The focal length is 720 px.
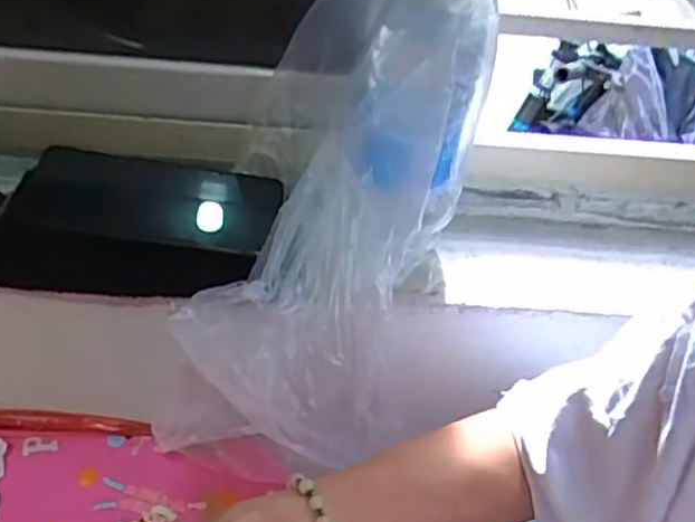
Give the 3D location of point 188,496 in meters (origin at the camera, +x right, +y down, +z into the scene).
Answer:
(-0.111, 0.164, 0.487)

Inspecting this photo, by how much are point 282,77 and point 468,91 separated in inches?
5.58

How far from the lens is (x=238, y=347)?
0.432 m

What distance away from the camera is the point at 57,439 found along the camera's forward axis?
20.15 inches

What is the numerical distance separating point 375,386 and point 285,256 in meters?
0.120

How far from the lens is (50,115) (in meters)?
0.501

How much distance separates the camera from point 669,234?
0.576m

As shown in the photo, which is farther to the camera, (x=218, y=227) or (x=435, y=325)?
(x=218, y=227)

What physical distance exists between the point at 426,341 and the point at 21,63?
0.330 meters

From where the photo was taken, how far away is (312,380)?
1.572 feet

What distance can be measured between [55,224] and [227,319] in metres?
0.133

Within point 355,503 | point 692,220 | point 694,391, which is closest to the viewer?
point 694,391

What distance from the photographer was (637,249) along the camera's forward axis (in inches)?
22.13

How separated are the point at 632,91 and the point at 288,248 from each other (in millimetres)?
1096

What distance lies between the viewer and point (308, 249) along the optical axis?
17.86 inches

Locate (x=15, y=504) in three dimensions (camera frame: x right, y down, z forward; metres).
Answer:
(-0.226, 0.165, 0.470)

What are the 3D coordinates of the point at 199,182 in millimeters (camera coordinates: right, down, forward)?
(-112, -58, 544)

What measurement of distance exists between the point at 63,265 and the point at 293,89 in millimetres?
193

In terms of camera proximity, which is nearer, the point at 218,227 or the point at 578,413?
the point at 578,413

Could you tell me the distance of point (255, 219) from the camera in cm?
59.6

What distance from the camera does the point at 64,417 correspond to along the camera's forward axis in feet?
1.746

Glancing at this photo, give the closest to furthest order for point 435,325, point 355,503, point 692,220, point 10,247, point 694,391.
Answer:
point 694,391 → point 355,503 → point 10,247 → point 435,325 → point 692,220

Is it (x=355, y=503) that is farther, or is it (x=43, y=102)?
(x=43, y=102)
